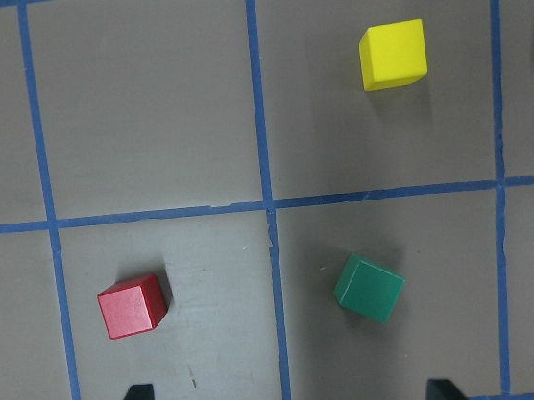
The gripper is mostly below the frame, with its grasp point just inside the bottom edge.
(1) Which side would I find the green cube at 368,290 on relative to my fingers, left or right?
Solution: right
(2) Can you tell how far the red block at 133,307 is from the camera?
Solution: ~44.8cm
(3) So is the red block at 133,307 left of the fingers, or right of them?
Solution: left
(4) What's the left-right separation from the fingertips to the yellow cube at 391,48?
Solution: right: 11.6cm
(5) In the direction the fingers point, how far is the green cube at 368,290 ahead of the jaws?
Solution: ~27.1cm
